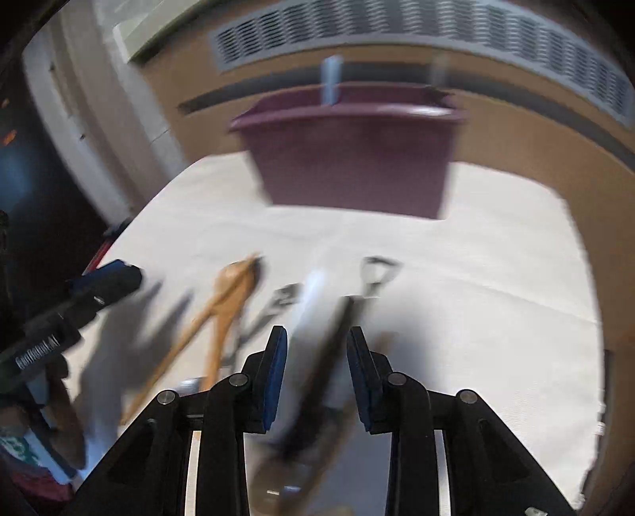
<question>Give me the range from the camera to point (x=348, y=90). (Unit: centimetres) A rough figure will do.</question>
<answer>Roughly 20 cm</answer>
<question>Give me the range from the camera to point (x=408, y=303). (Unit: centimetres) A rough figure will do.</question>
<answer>Roughly 15 cm</answer>
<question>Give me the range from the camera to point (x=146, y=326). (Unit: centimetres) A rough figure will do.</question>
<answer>Roughly 18 cm</answer>
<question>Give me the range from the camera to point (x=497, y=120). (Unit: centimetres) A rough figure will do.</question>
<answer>Roughly 19 cm</answer>
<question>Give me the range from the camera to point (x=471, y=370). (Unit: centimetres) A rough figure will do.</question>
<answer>Roughly 11 cm</answer>
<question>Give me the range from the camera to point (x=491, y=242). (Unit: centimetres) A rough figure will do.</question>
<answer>Roughly 16 cm</answer>
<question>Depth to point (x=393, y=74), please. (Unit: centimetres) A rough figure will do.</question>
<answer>Roughly 21 cm</answer>
